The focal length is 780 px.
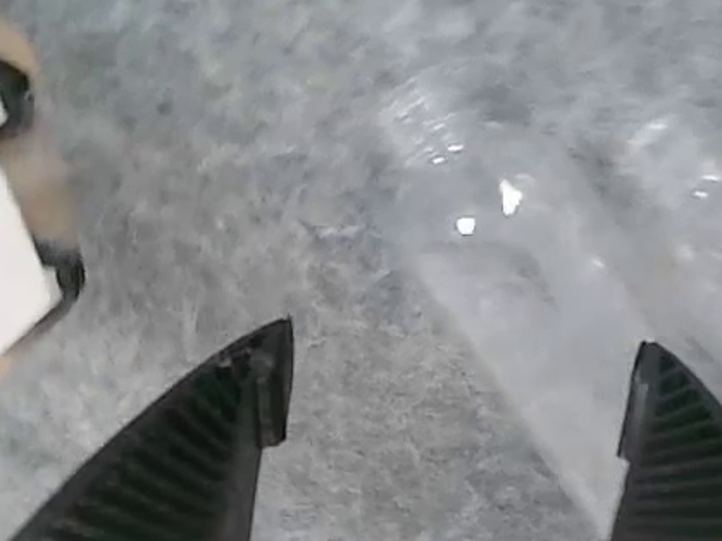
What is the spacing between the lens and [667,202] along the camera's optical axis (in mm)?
177

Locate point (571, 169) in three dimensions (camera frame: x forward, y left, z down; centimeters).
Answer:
(17.8, -4.8, -2.3)

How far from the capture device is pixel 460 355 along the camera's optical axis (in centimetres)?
21.0

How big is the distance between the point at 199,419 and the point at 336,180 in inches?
3.67

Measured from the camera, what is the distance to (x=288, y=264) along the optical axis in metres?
0.205

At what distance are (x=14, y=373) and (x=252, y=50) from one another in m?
0.134

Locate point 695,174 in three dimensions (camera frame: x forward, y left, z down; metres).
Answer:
(0.173, -0.074, -0.021)

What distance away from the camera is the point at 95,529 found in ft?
0.288

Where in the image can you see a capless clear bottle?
[641, 245]

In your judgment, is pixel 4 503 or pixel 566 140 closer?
pixel 566 140

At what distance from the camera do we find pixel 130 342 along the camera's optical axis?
0.754 ft

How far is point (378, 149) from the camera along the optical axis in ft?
0.602

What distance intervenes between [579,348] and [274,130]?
0.313 feet

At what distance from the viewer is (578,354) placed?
0.203 m

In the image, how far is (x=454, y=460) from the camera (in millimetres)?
231

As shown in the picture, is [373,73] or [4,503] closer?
[373,73]

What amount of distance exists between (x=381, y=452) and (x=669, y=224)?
0.349 feet
